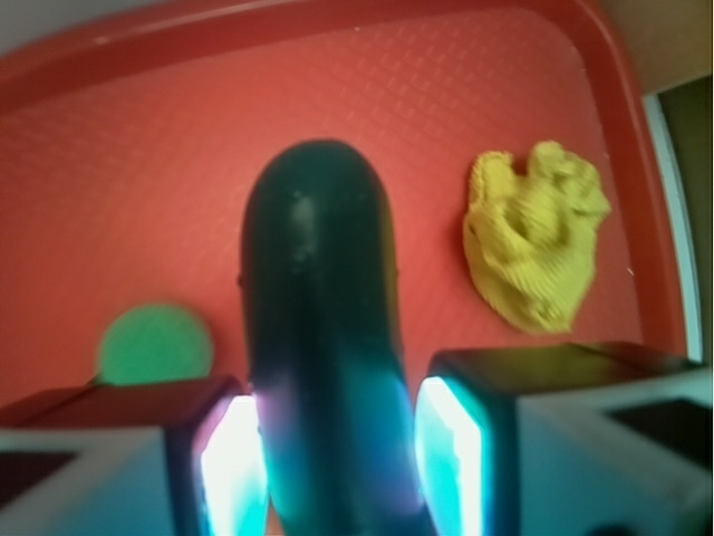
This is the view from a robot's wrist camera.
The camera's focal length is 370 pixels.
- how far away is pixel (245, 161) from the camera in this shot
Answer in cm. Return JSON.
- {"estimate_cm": 15.3}
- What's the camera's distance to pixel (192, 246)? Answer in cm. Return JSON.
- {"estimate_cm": 15.1}
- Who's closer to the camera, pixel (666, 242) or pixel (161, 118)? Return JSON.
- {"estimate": "pixel (161, 118)"}
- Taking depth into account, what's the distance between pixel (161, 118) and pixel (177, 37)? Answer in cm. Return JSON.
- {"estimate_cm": 3.3}
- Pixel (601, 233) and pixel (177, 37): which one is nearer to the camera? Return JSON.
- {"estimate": "pixel (177, 37)"}
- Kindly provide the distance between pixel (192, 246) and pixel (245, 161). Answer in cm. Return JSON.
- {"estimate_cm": 4.2}
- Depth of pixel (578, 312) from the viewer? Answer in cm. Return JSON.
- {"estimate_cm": 18.1}
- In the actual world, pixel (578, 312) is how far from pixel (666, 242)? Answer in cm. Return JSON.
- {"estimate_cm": 5.7}
